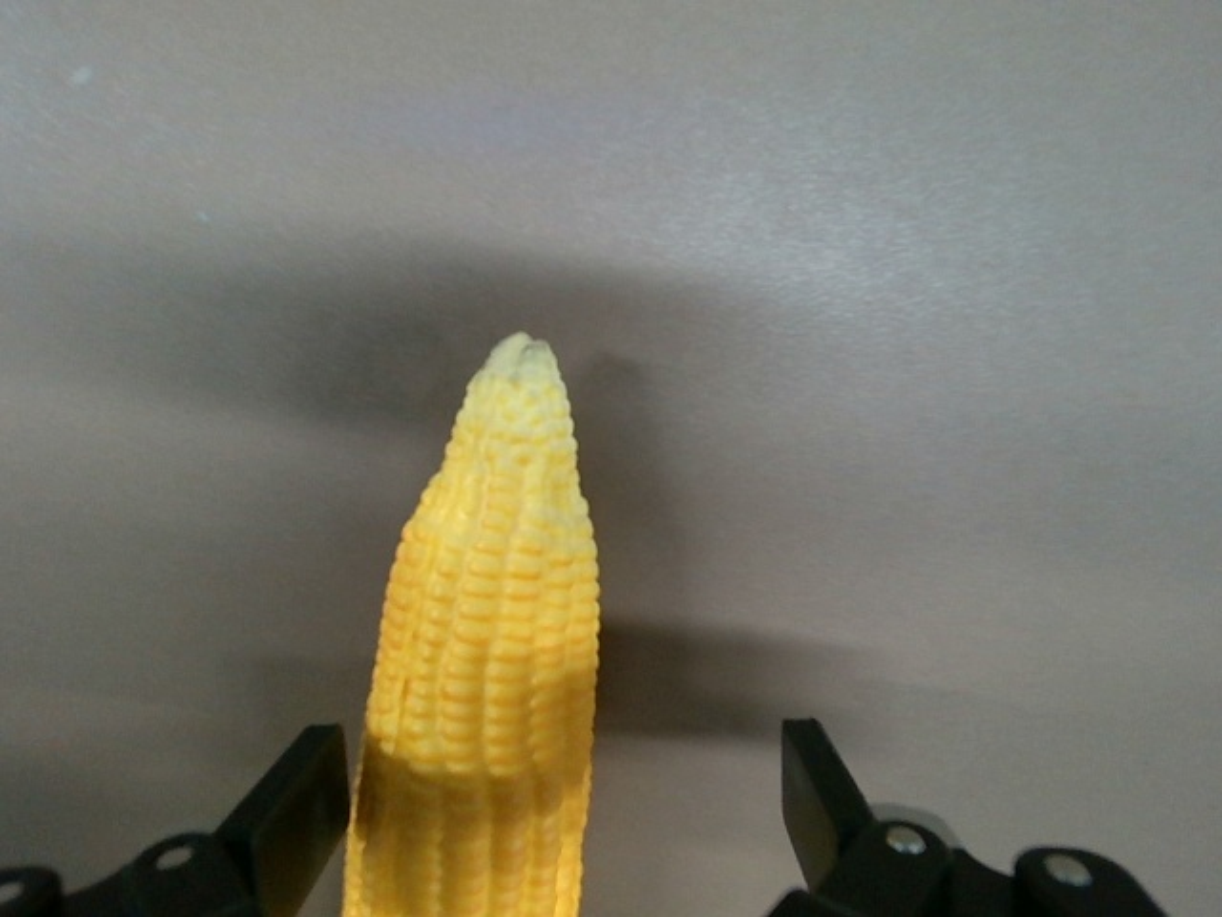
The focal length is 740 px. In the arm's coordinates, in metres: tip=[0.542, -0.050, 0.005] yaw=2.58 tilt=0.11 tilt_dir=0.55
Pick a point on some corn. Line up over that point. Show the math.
Corn: pixel (472, 782)
Going straight down, the gripper lands at: (567, 730)
Gap right in the picture ≈ -0.013 m
Gap up in the picture ≈ 0.011 m, after correcting for the viewing angle (in raw pixels, the point is below the landing spot)
Picture right, in the arm's axes = (cos(yaw), sin(yaw)) = (cos(2.58), sin(2.58)) = (-0.846, 0.533)
Picture up, in the arm's axes = (-sin(yaw), cos(yaw)) = (-0.533, -0.846)
Move = gap right × picture right + gap up × picture up = -0.013 × (-0.846, 0.533) + 0.011 × (-0.533, -0.846) = (0.005, -0.016) m
Target = tip + move = (0.542, -0.050) + (0.005, -0.016) = (0.547, -0.066) m
Distance to move = √(0.005² + (-0.016)²) = 0.017 m
Lined up before moving (within 0.02 m)? 0.017 < 0.02, so yes
